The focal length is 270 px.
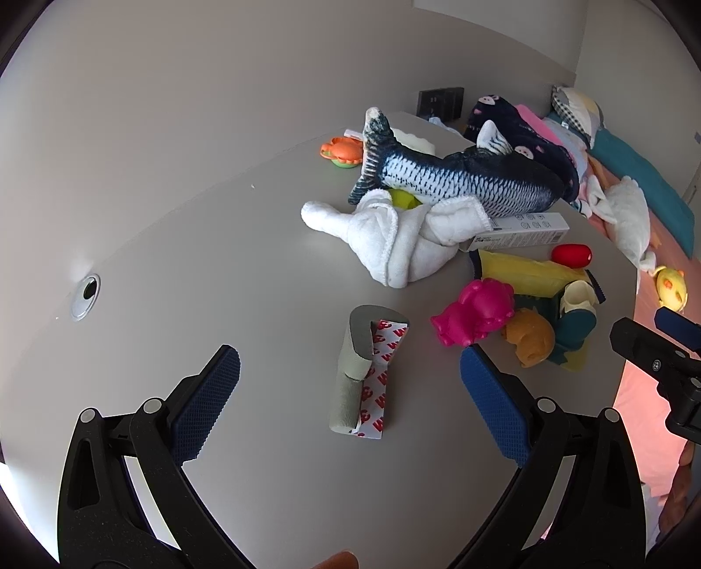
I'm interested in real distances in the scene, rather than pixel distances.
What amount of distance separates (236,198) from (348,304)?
0.614 ft

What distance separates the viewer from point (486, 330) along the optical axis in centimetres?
16.9

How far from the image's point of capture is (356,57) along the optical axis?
11.71 inches

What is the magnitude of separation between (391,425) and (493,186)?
0.636 ft

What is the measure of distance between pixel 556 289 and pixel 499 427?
7.46 inches

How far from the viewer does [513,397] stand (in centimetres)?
6.9

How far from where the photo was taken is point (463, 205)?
0.174 m

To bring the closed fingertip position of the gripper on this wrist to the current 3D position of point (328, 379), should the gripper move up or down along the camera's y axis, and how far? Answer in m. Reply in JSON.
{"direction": "down", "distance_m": 0.034}

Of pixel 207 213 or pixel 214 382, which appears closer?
pixel 214 382

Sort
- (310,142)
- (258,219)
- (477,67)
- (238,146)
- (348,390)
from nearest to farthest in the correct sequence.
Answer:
(348,390), (258,219), (238,146), (310,142), (477,67)

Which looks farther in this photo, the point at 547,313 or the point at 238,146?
the point at 238,146

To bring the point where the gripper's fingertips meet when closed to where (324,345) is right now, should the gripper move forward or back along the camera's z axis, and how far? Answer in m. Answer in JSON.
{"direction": "forward", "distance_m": 0.059}

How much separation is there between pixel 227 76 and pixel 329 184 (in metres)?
0.181

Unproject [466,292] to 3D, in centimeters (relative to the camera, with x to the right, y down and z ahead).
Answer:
(7.9, 1.0, 17.5)

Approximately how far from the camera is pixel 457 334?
0.163 metres

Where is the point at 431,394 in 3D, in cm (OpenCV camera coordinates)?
(5.4, 7.9, 16.8)

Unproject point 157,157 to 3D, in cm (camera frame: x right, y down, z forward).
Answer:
(-21.7, -13.5, 22.1)

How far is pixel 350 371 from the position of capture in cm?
13.9

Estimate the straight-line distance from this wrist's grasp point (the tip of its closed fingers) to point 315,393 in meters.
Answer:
0.062

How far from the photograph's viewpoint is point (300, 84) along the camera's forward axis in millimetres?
284

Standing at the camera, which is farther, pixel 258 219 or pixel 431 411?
pixel 258 219

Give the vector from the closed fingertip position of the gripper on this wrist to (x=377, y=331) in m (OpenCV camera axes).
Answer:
(0.013, -0.007, 0.011)

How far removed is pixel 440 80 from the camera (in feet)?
1.425

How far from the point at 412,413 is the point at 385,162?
0.188 m

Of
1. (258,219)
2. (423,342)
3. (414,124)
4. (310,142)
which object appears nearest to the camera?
(423,342)

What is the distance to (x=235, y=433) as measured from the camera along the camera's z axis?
0.150 metres
